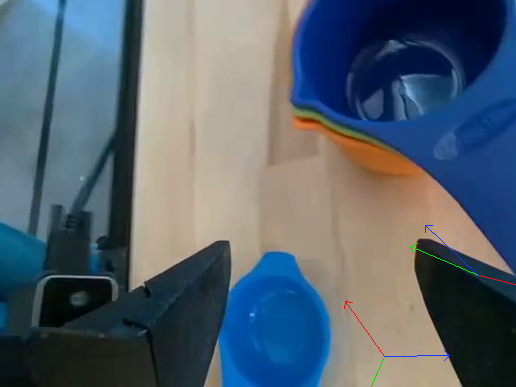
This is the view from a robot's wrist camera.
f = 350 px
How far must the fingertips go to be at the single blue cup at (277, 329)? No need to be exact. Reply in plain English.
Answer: 72 millimetres.
